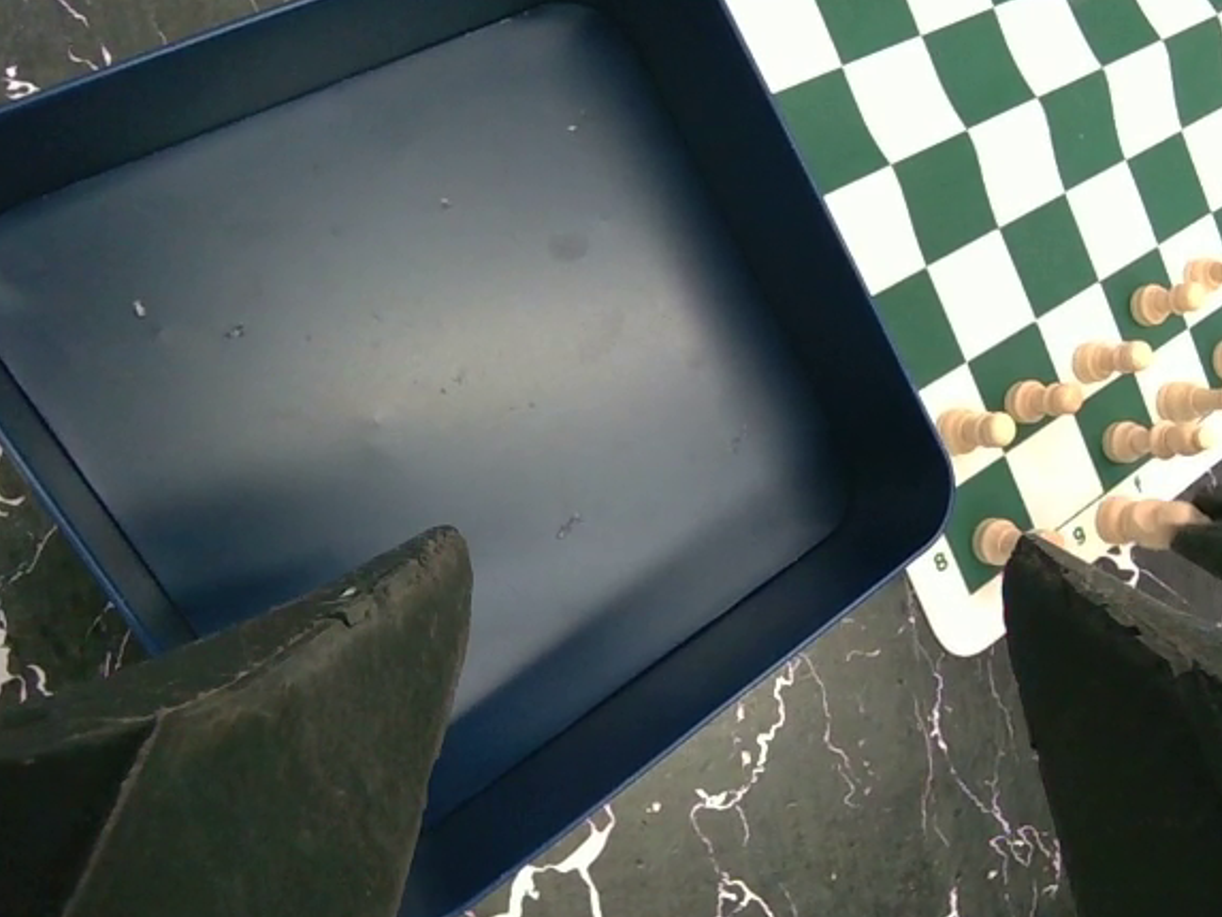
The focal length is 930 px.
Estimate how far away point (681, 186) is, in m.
0.282
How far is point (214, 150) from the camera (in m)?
0.229
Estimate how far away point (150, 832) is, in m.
0.069
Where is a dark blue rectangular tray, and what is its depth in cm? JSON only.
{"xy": [384, 271], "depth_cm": 24.6}
